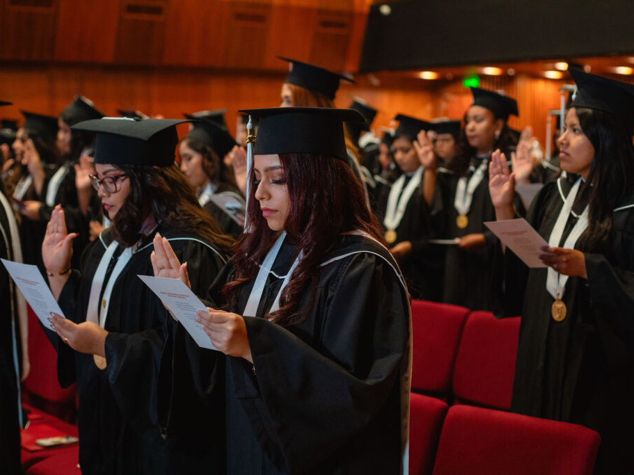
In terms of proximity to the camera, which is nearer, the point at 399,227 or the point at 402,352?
the point at 402,352

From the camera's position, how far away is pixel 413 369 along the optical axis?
3462 mm

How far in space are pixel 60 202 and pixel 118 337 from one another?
165 inches

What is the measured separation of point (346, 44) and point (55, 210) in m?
11.5

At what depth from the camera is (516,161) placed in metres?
4.25

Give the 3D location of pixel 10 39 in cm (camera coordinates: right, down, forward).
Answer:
(-473, -305, 1115)

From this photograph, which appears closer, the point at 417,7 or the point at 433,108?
the point at 417,7

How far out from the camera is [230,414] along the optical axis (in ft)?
7.30

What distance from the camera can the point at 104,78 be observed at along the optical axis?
1231 cm

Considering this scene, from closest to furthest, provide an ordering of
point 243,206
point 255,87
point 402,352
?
point 402,352 → point 243,206 → point 255,87

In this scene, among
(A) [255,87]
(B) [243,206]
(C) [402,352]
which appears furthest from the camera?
(A) [255,87]

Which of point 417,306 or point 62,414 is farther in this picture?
point 62,414

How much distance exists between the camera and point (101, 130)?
9.08 ft

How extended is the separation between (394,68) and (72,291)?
11211 millimetres

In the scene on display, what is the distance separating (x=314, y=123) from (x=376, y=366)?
70cm

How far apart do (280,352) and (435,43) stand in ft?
37.7

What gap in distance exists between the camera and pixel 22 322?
3392mm

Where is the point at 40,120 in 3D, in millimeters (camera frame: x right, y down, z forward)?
(-3070, -1297, 7994)

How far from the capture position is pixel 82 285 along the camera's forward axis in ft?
9.70

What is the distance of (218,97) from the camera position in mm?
13256

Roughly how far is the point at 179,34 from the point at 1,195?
31.6 ft

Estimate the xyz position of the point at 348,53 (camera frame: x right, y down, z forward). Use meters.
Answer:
(0.60, -3.53, 13.73)

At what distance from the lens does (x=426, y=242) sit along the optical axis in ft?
20.8
